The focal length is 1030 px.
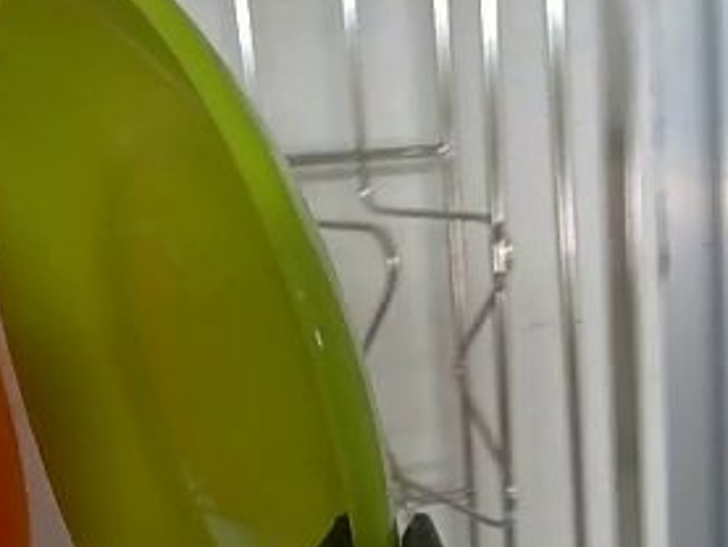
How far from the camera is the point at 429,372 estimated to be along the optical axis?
34.8 centimetres

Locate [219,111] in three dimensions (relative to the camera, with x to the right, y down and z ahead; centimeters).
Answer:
(-1.8, -1.9, 13.2)

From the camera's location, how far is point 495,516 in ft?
1.179

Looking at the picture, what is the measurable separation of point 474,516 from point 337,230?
0.112m

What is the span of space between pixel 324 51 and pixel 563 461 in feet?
0.533

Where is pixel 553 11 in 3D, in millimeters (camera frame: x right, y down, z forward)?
(62, -84, 347)

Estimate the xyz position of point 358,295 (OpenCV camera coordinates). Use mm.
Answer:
(-1, 8, 339)

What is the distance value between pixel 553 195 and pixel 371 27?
82 millimetres

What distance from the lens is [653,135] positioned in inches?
14.44

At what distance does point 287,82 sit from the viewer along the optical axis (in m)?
0.327

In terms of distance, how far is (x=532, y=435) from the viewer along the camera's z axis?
36.0 centimetres

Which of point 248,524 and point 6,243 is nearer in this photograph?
point 248,524

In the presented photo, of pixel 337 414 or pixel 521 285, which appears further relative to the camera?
pixel 521 285

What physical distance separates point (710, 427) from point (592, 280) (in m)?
0.094

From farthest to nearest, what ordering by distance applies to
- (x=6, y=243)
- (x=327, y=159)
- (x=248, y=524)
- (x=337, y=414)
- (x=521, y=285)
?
(x=521, y=285)
(x=327, y=159)
(x=6, y=243)
(x=248, y=524)
(x=337, y=414)

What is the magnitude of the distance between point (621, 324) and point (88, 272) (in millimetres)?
210

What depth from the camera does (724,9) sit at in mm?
391

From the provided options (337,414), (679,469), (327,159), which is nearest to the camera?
(337,414)

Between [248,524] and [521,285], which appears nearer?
[248,524]

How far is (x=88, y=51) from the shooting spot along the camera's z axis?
187 millimetres

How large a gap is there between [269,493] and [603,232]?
8.14 inches

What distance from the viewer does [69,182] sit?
0.700ft

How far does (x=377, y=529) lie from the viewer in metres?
0.120
